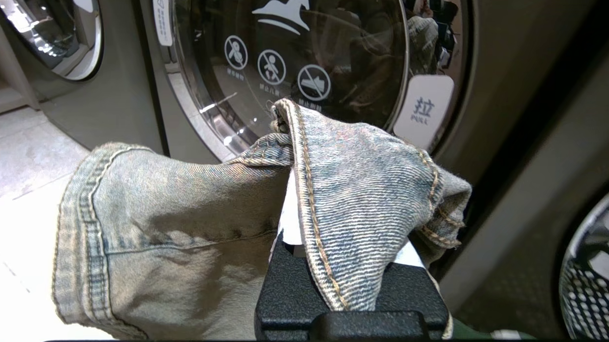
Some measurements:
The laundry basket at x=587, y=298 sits 38.4cm from the camera.
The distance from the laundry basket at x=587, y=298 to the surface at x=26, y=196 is 130.5cm.
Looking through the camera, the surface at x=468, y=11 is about 32.9cm away.
